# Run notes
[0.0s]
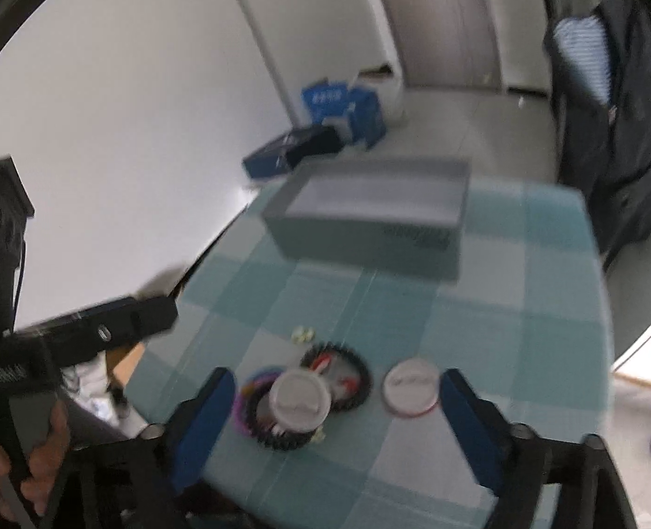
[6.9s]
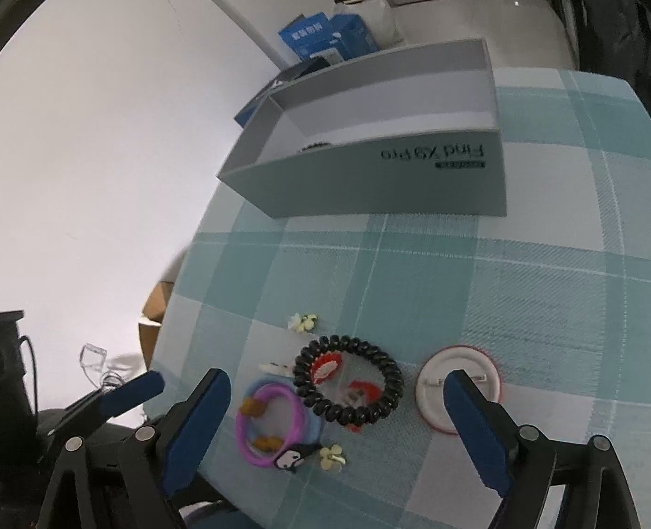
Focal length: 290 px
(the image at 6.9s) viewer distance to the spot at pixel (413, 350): 13.5 cm
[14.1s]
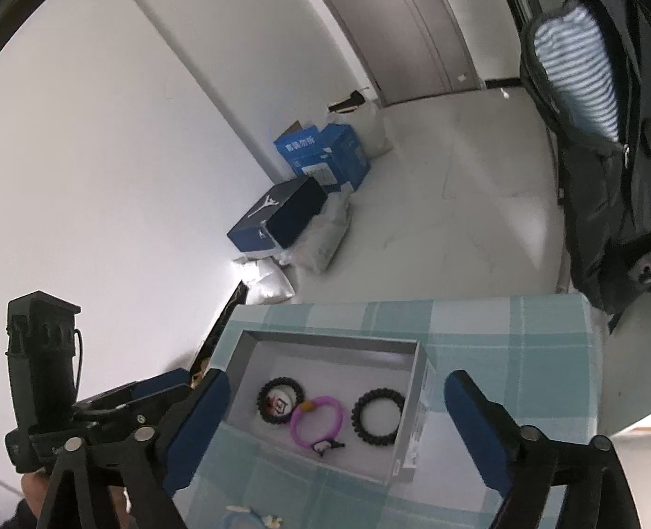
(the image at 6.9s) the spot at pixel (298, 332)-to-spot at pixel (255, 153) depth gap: 4.9 cm
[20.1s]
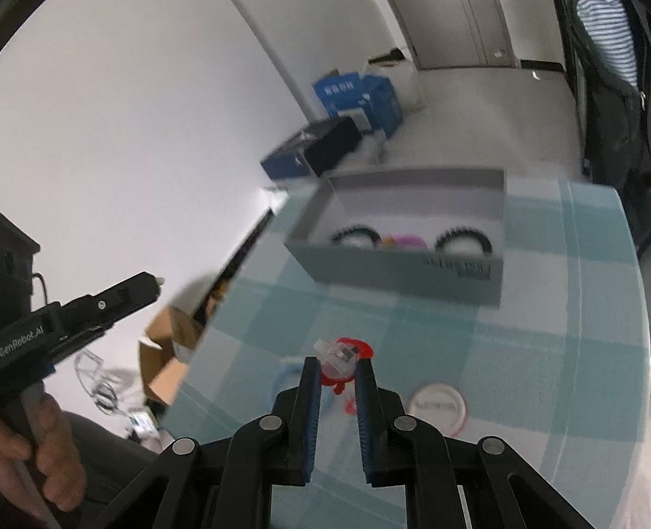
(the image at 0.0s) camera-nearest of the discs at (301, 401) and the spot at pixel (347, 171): the discs at (301, 401)
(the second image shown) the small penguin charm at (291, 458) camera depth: 12.4 cm
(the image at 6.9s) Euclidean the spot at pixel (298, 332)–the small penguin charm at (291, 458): 7.5 cm
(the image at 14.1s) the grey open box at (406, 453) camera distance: 15.3 cm
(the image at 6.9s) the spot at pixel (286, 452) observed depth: 12.5 cm
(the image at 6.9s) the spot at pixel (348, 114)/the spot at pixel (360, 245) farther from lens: the spot at pixel (348, 114)
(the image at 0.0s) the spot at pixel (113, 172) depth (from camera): 72.4 cm
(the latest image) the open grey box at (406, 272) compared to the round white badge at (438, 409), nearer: the round white badge
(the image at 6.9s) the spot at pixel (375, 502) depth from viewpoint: 10.8 cm
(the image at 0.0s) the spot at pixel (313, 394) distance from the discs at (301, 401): 1.0 cm
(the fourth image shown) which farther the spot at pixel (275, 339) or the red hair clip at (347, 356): the spot at pixel (275, 339)
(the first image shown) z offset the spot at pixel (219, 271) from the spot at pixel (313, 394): 16.6 cm
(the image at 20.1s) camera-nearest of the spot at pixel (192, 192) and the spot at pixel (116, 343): the spot at pixel (116, 343)
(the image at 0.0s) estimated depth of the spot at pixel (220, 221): 111.9 cm
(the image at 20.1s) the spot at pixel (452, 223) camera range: 25.9 cm
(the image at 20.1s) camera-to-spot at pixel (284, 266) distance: 33.6 cm
